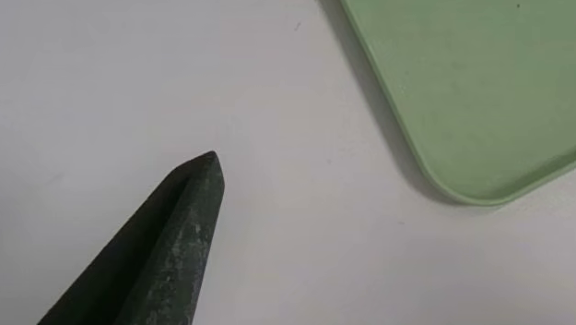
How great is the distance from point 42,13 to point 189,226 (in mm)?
211

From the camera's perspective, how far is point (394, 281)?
0.273 meters

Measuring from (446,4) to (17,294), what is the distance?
0.234 m

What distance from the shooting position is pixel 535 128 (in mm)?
286

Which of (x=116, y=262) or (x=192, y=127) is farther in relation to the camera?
(x=192, y=127)

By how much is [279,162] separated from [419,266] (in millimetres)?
82

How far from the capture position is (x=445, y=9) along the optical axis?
29.3 centimetres

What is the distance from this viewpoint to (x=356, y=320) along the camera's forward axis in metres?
0.270

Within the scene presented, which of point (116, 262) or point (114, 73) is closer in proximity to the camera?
point (116, 262)

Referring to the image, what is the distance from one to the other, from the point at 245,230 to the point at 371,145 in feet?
0.232

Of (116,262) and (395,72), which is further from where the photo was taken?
(395,72)

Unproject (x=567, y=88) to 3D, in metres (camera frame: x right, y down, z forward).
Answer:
(0.144, -0.039, 0.290)

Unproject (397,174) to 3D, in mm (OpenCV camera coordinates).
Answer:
(53, 6, 281)

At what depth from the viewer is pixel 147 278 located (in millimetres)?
92

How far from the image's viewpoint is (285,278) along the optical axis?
0.890ft

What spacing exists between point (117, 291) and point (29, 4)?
22.9cm

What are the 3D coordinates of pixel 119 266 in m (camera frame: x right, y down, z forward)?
(-0.025, 0.016, 0.096)

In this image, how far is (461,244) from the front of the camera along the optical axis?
27.8 centimetres

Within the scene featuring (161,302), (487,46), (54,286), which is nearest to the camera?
(161,302)

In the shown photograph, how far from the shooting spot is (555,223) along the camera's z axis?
28.1cm

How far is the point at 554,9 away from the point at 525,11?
0.017 metres

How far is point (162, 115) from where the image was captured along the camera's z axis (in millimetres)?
280

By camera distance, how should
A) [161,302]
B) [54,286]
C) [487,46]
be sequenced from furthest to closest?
1. [487,46]
2. [54,286]
3. [161,302]
